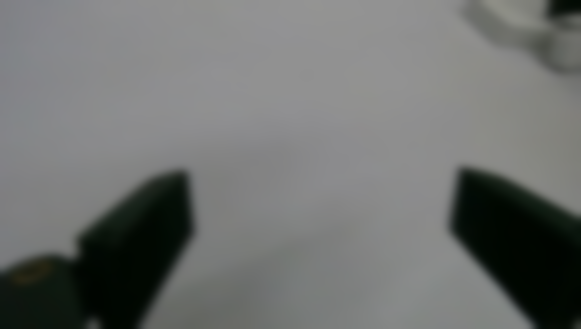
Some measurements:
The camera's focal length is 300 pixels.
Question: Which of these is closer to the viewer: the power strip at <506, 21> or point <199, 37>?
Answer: point <199, 37>

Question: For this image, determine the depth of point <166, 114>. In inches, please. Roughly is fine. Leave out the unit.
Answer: 8

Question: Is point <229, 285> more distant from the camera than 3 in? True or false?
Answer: true

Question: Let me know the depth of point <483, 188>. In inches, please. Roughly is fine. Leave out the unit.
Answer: 3

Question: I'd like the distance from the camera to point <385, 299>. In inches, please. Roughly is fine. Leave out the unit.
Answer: 5

